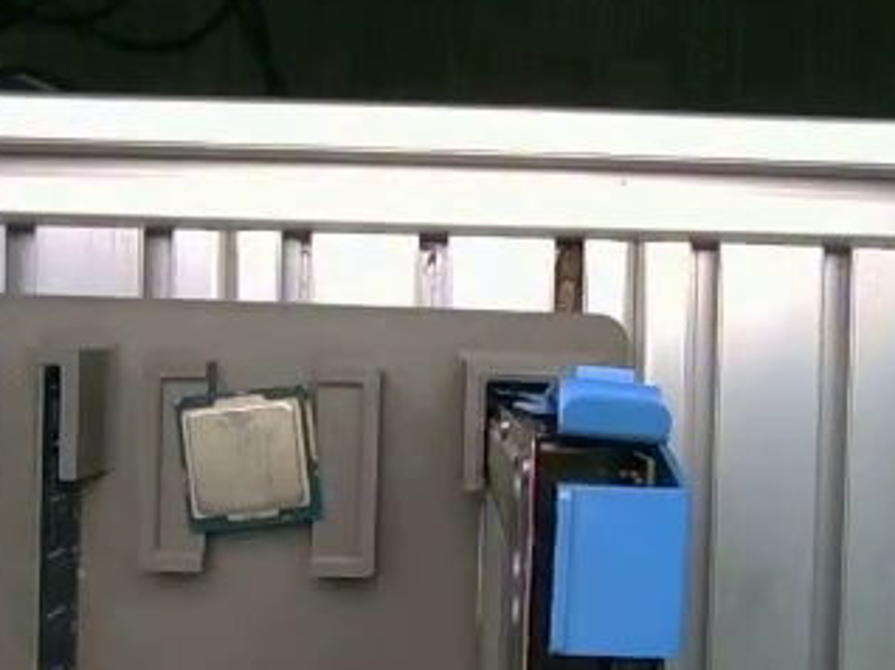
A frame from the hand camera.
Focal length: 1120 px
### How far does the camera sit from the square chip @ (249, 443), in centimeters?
The square chip @ (249, 443) sits about 30.5 cm away.

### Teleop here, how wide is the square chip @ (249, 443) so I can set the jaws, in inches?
Roughly 1.4 in.

